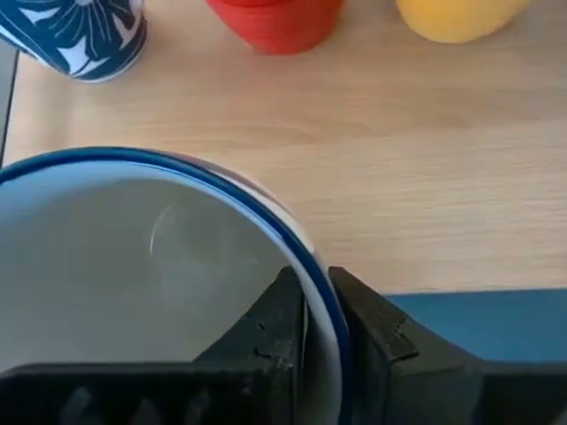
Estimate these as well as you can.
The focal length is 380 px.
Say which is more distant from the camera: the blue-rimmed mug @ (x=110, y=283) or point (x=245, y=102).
Point (x=245, y=102) is further.

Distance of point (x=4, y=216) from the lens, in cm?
That's 9.6 cm.

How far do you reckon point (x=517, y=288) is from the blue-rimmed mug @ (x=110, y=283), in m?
I get 0.163 m.

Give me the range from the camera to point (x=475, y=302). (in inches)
Around 6.7 in.

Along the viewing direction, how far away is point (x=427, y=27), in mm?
Around 187 mm.

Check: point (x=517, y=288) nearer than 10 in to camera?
yes

